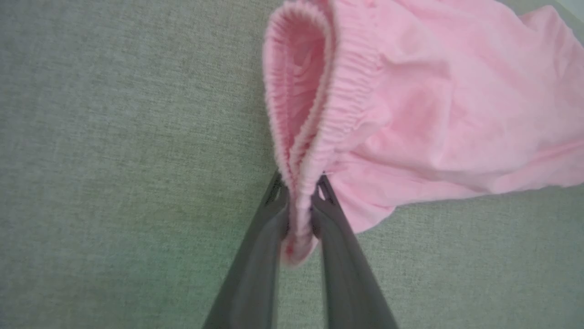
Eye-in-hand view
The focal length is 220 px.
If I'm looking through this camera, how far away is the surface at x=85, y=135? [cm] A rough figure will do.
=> 10 centimetres.
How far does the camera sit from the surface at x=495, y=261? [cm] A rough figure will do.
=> 16 centimetres.
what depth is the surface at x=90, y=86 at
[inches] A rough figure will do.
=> 4 inches.
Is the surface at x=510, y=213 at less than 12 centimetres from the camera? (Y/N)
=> N.
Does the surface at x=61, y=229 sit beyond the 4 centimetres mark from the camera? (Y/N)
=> Y.
